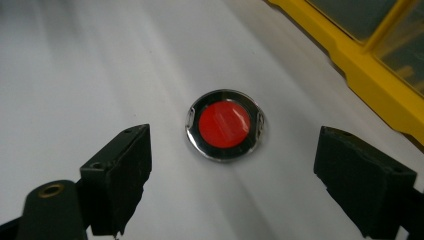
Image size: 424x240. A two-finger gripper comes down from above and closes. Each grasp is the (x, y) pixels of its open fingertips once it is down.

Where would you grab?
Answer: [[173, 131], [276, 120]]

